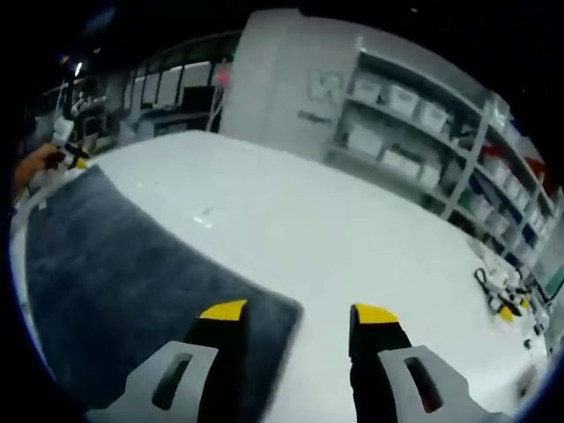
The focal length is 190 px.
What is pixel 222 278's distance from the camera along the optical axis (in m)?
0.213

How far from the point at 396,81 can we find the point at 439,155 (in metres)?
1.098

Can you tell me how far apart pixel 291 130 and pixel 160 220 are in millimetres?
2405

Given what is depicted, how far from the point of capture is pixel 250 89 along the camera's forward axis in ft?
6.681

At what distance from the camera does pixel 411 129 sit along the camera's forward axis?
1.803 metres

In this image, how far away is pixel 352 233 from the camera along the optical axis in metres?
0.385

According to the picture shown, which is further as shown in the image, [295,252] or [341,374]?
[295,252]

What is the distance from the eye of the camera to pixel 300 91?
6.677 ft

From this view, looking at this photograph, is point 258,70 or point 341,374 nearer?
point 341,374

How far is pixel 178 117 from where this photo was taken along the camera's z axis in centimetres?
175.1

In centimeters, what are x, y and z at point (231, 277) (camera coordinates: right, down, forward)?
(-7.8, 7.2, 21.8)

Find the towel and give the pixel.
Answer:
(115, 273)

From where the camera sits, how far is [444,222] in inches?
26.53

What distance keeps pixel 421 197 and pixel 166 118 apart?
3.427 metres

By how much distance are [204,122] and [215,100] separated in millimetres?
358

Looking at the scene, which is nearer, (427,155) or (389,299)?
(389,299)

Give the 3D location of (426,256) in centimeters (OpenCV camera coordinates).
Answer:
(34.4, 9.3, 38.7)

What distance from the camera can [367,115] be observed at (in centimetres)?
193.4
